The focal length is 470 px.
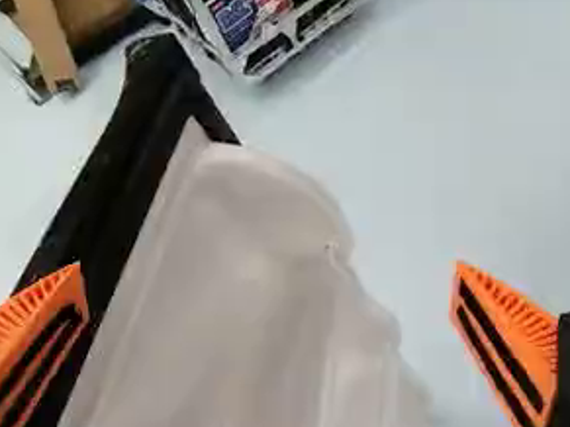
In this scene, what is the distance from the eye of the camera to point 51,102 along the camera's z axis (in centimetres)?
197.7

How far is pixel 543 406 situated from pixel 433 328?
0.859m

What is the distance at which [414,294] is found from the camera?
0.990 metres

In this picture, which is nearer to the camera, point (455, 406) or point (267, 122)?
point (455, 406)

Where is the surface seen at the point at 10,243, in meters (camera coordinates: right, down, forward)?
(-0.917, 0.100, 1.537)

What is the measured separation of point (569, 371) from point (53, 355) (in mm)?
155

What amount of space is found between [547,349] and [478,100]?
119.6cm

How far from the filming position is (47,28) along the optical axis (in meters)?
1.768

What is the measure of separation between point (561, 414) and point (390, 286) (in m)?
0.915

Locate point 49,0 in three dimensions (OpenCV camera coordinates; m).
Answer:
(-0.922, -0.832, 1.727)

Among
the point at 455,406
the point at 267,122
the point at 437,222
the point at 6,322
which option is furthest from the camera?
the point at 267,122

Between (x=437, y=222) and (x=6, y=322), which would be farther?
(x=437, y=222)

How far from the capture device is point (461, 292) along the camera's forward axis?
179mm

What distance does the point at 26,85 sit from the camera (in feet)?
6.585

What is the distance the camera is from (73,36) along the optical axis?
194.1cm

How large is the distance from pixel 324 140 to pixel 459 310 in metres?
1.153

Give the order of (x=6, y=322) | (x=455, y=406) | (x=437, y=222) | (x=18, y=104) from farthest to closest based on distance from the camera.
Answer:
(x=18, y=104) → (x=437, y=222) → (x=455, y=406) → (x=6, y=322)

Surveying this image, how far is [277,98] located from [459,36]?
0.565m

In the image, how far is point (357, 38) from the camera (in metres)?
1.485

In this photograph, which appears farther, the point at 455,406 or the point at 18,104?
the point at 18,104

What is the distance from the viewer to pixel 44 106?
6.504 feet

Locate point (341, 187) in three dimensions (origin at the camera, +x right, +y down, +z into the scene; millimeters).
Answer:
(143, -70, 1204)

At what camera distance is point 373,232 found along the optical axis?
110.6 centimetres
